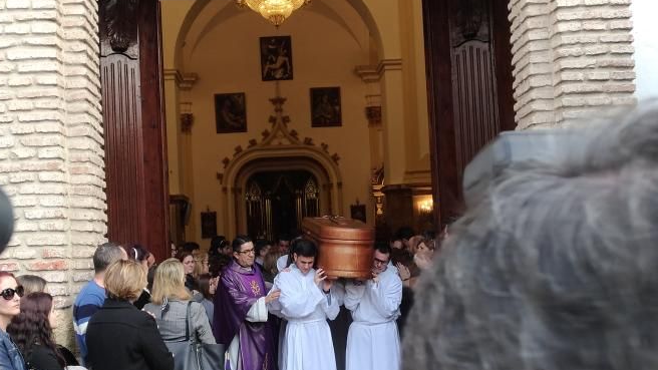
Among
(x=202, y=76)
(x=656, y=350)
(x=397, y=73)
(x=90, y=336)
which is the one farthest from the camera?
(x=202, y=76)

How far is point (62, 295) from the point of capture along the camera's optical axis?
5.79 meters

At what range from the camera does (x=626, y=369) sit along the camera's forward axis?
53cm

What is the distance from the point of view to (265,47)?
22.9 m

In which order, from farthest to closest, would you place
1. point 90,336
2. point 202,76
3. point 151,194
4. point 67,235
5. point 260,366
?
point 202,76 → point 151,194 → point 260,366 → point 67,235 → point 90,336

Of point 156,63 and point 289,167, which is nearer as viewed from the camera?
point 156,63

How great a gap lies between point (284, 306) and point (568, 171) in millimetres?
6626

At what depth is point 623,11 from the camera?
6011 mm

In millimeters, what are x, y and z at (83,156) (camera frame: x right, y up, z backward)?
(-1816, 208, -6202)

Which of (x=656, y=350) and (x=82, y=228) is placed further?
(x=82, y=228)

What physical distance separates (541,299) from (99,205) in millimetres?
6185

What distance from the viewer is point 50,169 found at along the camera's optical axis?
5.87m

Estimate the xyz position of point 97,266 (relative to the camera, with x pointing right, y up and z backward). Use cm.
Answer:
(-156, -55, -561)

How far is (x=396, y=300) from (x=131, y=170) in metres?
2.93

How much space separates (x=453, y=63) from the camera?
349 inches

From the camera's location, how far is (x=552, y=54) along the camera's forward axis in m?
6.15

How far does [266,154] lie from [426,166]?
6839 millimetres

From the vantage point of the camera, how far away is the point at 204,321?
5.51 m

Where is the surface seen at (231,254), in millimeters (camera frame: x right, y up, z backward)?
(-1006, -711, -8622)

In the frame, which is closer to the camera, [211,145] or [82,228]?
[82,228]

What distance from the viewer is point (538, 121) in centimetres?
622

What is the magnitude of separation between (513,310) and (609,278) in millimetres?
70

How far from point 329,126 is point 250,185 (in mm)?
2832
